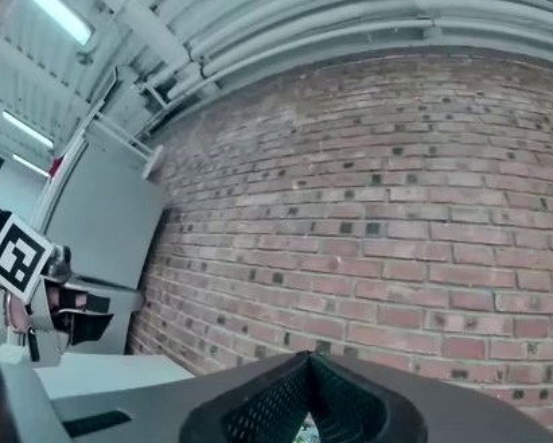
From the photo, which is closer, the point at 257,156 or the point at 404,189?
the point at 404,189

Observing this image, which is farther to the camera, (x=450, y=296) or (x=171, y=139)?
(x=171, y=139)

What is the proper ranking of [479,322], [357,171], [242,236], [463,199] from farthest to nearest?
[242,236], [357,171], [463,199], [479,322]

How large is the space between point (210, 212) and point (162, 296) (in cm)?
46.1

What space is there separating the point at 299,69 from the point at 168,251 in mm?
1330

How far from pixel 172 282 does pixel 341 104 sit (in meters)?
1.093

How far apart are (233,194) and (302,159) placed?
33.0cm

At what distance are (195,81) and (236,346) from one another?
1822 mm

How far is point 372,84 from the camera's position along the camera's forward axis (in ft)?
2.688

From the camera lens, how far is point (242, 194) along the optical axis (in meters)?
0.873

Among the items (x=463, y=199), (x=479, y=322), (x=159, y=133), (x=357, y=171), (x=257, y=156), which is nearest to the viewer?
(x=479, y=322)

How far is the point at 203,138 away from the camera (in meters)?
1.364

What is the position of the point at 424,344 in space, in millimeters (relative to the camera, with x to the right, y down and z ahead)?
(336, 275, 335)

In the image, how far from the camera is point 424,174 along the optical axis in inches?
20.40

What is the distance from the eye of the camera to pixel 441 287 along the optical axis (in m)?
0.371

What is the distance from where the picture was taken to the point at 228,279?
717 mm

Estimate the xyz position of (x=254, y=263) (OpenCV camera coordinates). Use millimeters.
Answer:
(-75, 139, 685)

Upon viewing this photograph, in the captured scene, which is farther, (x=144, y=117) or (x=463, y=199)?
(x=144, y=117)

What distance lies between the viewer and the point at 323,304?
0.506 metres

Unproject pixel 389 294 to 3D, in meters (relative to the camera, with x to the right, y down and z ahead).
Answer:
(0.278, 0.175, 0.431)

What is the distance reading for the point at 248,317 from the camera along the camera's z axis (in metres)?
0.607

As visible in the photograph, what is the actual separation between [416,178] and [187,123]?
6.053ft

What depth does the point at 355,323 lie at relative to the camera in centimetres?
44.1
